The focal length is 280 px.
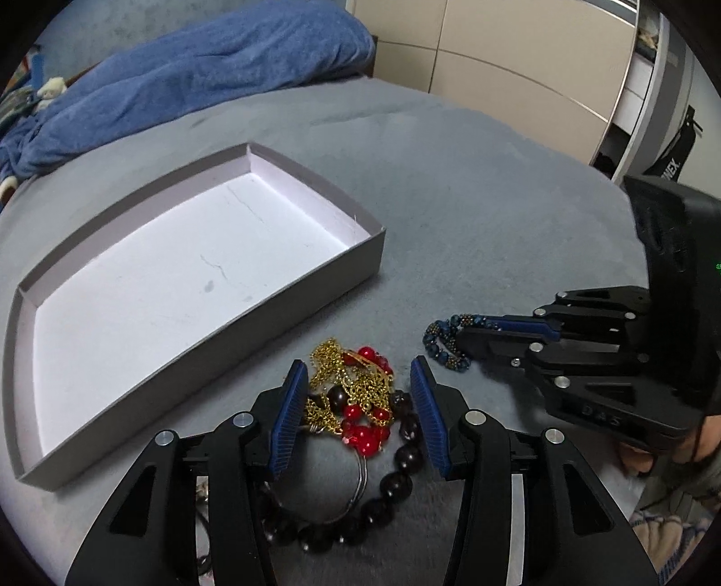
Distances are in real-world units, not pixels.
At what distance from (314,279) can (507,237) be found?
192 millimetres

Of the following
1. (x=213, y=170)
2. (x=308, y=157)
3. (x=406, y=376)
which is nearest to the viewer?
(x=406, y=376)

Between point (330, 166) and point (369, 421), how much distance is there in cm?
26.3

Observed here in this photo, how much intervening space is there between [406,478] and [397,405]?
0.035 metres

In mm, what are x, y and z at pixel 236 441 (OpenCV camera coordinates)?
(-35, 40, 65)

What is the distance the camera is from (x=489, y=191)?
0.283 m

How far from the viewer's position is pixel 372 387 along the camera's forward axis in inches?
4.92

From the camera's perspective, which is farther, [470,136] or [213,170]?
[470,136]

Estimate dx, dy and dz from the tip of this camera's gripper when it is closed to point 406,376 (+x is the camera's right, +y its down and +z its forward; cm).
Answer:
(2.4, 0.6, 1.1)

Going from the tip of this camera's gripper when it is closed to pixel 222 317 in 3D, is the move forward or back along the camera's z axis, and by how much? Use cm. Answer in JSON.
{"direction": "forward", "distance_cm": 2.0}

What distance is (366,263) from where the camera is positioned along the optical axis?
16.0 centimetres

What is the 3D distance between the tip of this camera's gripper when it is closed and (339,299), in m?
0.053

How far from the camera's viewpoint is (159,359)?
128 millimetres

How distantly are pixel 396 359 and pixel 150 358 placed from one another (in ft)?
0.477

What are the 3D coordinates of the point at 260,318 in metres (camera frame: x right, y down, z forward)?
(-0.046, 0.009, 0.120)

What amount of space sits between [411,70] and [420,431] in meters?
1.658

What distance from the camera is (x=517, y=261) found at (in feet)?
0.687

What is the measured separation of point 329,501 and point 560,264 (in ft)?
0.880

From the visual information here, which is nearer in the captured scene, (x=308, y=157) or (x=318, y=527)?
(x=318, y=527)

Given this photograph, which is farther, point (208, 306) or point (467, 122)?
point (467, 122)

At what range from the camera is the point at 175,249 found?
7.10 inches

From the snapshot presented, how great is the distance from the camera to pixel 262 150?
224mm

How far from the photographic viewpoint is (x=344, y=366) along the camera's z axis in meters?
0.136

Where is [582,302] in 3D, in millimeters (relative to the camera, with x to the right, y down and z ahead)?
(140, 2, 134)

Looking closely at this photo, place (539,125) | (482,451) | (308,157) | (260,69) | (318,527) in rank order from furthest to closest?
(539,125) > (260,69) > (308,157) > (318,527) > (482,451)

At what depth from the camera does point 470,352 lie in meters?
0.147

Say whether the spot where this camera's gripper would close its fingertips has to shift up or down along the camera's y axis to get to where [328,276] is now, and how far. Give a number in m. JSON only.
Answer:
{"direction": "up", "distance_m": 0.046}
